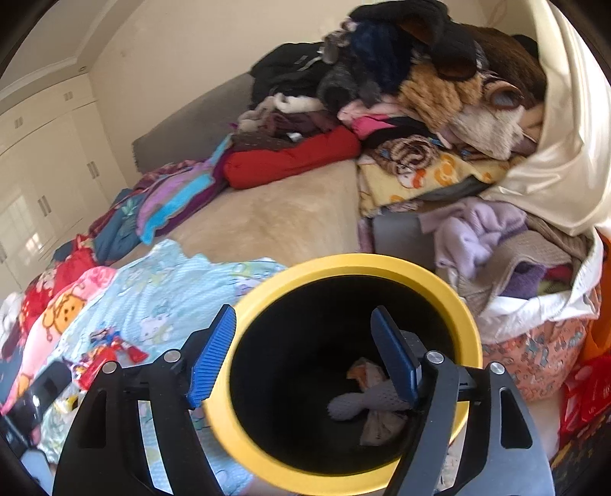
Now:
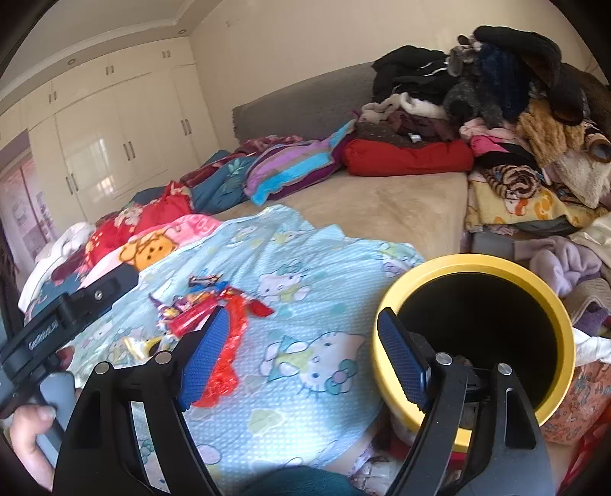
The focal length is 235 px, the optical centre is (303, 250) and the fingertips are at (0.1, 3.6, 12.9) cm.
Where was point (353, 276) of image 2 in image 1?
[206, 308]
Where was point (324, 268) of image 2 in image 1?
[184, 303]
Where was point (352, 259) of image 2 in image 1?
[207, 289]
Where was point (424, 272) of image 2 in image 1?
[270, 289]
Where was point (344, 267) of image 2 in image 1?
[200, 299]
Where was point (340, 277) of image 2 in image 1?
[195, 311]
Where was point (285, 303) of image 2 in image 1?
[154, 345]
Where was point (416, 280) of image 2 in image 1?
[261, 300]
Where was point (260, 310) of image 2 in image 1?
[136, 356]
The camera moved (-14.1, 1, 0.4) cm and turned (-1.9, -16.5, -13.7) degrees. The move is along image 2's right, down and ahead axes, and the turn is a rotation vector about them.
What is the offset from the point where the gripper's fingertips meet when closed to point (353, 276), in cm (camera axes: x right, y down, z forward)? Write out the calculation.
Match in image 1: (206, 308)
Lens distortion: too large to triangulate
Estimated depth ~ 35.7 cm
Right of the camera ~ 7.6 cm
Down from the camera ~ 4.1 cm
From the fingertips = (right, down, depth) - fingertips = (7.6, 4.1, 35.7) - (0.1, 3.6, 12.9) = (7.5, 0.5, 22.8) cm
Is that point where the fingertips would close? no
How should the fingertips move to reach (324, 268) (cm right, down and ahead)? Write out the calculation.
Match in image 1: (184, 303)
Lens distortion: too large to triangulate
Estimated depth ~ 39.0 cm
Right of the camera = (x - centre x) * depth / focal length = (324 - 303) * 39.0 / 235 = 3.5 cm
Down from the camera = (y - centre y) * depth / focal length = (268 - 250) * 39.0 / 235 = 3.0 cm
From the fingertips = (right, down, depth) - fingertips = (3.5, 3.0, 39.0) - (0.1, 3.6, 12.9) = (3.4, -0.6, 26.1) cm
Is that point where the fingertips would close? no
